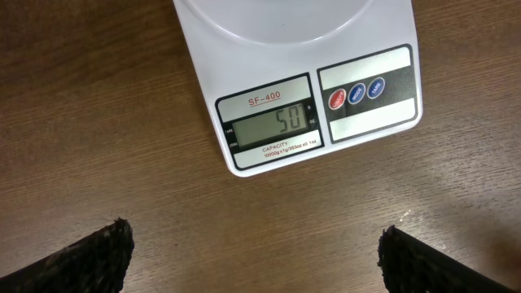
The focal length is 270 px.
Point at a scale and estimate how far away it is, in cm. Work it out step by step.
Location: (306, 63)
Endpoints: (202, 91), (415, 28)
Size in pixels = √((415 − 202)² + (91 − 28)²) = 222 px
Physical size ≈ 15.3 cm
Depth = focal length × physical size ÷ size in pixels = 270 × 15.3 ÷ 222 = 18.6 cm
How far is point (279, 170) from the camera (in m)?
0.216
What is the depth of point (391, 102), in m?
0.193
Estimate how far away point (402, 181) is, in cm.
22.3
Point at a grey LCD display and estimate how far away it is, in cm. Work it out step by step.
Location: (282, 121)
Endpoints: (236, 135), (305, 115)
Size in pixels = √((305 − 236)² + (135 − 115)²) = 72 px
Physical size ≈ 5.2 cm
Depth = focal length × physical size ÷ size in pixels = 270 × 5.2 ÷ 72 = 19.5 cm
